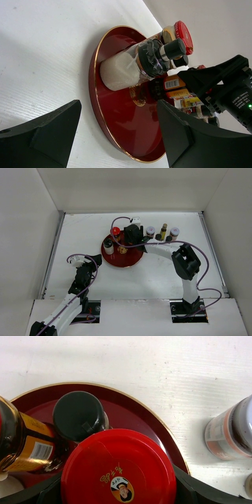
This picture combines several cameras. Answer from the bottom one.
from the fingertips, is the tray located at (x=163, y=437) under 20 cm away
Yes.
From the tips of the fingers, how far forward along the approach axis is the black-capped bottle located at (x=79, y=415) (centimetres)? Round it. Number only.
2
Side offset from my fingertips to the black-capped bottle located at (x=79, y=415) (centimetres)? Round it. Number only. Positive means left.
3
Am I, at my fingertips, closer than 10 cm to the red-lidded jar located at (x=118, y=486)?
Yes.
